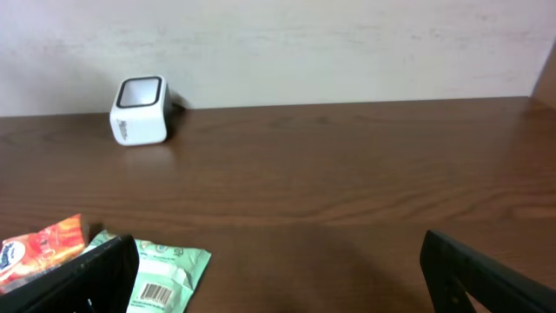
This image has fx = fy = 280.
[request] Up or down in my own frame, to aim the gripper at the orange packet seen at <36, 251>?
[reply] Move down.
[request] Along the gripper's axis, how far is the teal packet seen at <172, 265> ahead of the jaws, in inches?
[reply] 4.6 in ahead.
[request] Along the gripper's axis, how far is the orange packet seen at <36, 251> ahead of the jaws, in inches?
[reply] 5.2 in ahead.
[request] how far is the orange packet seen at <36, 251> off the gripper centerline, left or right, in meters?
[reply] Roughly 0.231 m left.
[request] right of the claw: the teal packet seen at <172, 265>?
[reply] No
